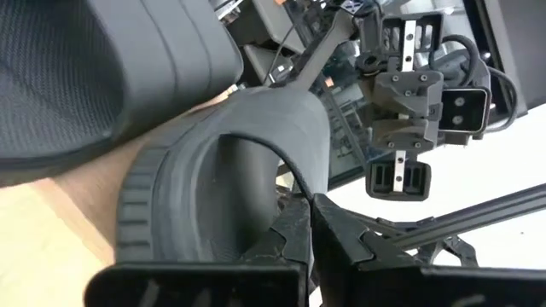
The strap at (273, 128) lies at roughly 13.0 centimeters from the camera.
Of the spot at pixel (464, 79) and the spot at pixel (396, 239), the more remote from the camera is the spot at pixel (396, 239).
Comparing the spot at pixel (469, 230) and the spot at pixel (93, 49), the more distant object is the spot at pixel (469, 230).
Straight-line distance, the strap at (273, 128) to the spot at pixel (464, 79): 31.1 centimeters.
The z-distance from the camera to the spot at pixel (255, 30) is 76.8 centimeters.
Out of the spot at pixel (498, 13) and the spot at pixel (423, 174), the one further from the camera is the spot at pixel (498, 13).
